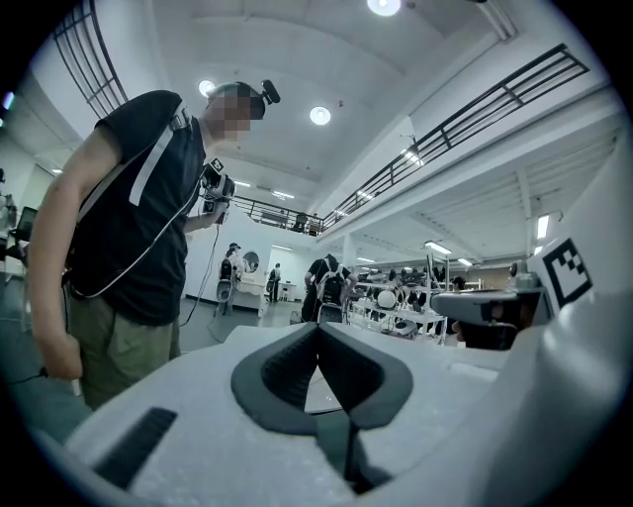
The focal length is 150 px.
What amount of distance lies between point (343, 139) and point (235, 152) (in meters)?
4.74

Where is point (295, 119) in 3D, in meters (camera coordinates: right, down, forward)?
(-0.681, -4.247, 4.021)

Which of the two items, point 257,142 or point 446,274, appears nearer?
point 446,274

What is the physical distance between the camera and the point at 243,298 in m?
3.34

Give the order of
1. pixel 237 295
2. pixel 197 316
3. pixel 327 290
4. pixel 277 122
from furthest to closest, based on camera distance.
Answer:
1. pixel 277 122
2. pixel 237 295
3. pixel 197 316
4. pixel 327 290

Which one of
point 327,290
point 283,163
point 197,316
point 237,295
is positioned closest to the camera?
point 327,290

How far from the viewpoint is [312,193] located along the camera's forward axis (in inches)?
318.72

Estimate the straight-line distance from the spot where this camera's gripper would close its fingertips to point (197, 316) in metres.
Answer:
3.23

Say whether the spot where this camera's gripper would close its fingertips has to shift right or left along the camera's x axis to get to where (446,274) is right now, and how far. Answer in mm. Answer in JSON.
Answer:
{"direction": "right", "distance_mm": 1911}

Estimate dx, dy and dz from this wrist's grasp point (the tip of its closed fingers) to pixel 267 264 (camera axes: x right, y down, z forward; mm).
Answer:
(-1261, 393, 3647)

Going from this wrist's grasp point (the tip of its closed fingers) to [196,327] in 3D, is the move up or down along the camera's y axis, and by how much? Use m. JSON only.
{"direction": "down", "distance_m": 1.179}

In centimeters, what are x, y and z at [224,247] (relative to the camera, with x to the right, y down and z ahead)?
(-231.2, -1.5, 342.2)

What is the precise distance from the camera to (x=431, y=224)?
103.63 inches

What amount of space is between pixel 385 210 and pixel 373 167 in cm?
292.5

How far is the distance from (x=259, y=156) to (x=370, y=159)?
4726 millimetres

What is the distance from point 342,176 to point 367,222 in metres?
3.14

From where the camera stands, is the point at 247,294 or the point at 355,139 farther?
the point at 355,139

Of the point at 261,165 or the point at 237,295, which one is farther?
the point at 261,165

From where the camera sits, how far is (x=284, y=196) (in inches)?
332.40

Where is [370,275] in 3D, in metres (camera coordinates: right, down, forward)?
(1.104, 0.570, 2.896)

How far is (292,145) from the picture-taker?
5.12m

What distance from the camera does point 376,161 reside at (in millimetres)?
4272

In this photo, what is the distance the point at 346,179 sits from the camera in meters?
5.34

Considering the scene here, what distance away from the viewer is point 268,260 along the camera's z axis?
379.2cm

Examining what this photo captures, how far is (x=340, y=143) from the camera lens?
4.59 meters

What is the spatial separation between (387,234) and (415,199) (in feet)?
6.91

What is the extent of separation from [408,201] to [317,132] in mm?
4250
